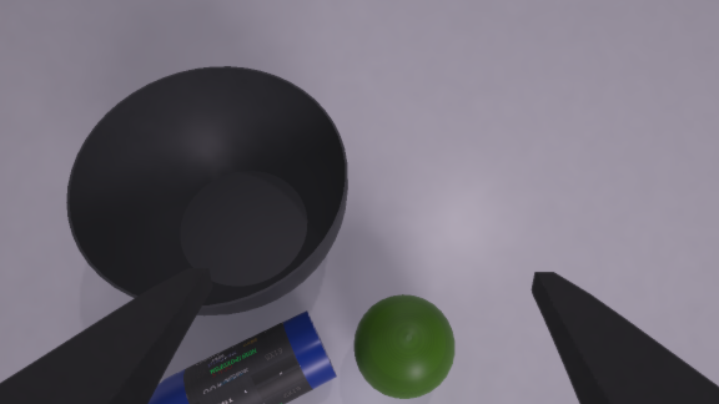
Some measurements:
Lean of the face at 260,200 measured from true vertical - 90°
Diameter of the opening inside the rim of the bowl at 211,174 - 14.3 centimetres
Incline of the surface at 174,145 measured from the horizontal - 64°
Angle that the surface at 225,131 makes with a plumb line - 28°
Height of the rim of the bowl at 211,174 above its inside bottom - 7.2 centimetres
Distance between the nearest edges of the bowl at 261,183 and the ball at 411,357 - 3.8 centimetres
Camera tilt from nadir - 25°
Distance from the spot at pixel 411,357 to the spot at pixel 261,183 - 16.8 centimetres
